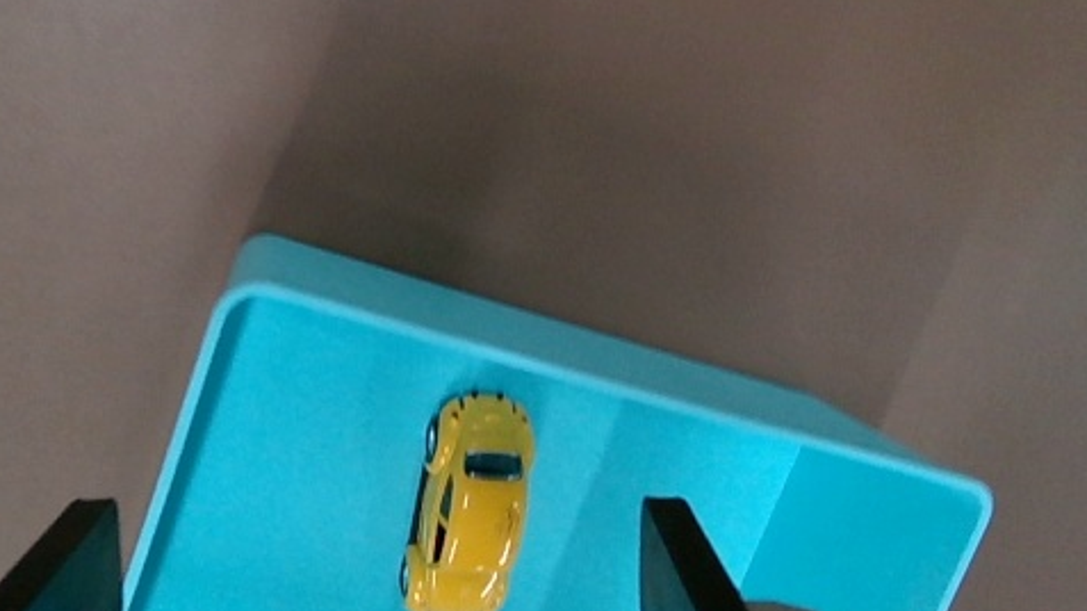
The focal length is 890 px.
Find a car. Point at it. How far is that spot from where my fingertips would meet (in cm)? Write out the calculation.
Where the fingertips would meet: at (382, 514), depth ≈ 16.4 cm
Car: at (468, 523), depth ≈ 37.0 cm
Ahead = object depth − fingertip depth = 37.0 − 16.4 = 20.6 cm
Right of the fingertips ≈ 2.3 cm
Down from the fingertips ≈ 8.2 cm
Total distance = √(ahead² + right² + down²) = √(20.6² + 2.3² + 8.2²) = 22.3 cm
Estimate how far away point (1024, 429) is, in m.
0.476
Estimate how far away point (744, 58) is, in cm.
39.6
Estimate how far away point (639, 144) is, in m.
0.392
